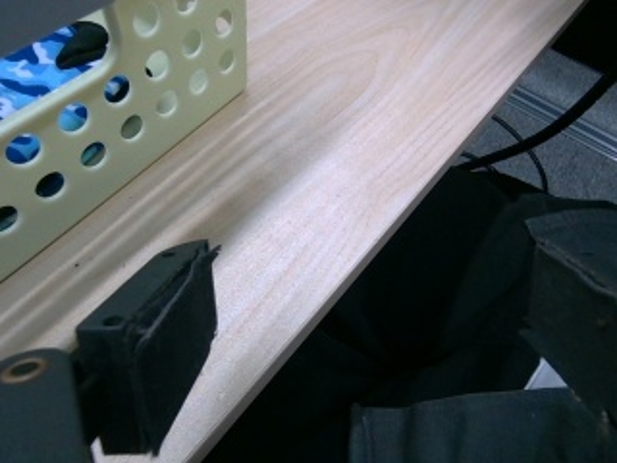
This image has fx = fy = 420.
1. What's the camera depth reading for the blue camouflage fabric at [22, 74]?
about 0.149 m
2. What's the camera depth reading for the spot at [380, 155]?
about 0.170 m
3. What's the camera depth reading for the basket wall at [76, 124]?
about 0.125 m
4. What's the camera depth reading for the spot at [546, 110]?
about 1.272 m
5. What's the camera depth reading for the spot at [548, 311]?
about 0.082 m
6. What's the camera depth reading for the spot at [546, 199]?
about 0.291 m
7. If I'm looking through this camera, how far away is the spot at [313, 43]?
about 0.205 m
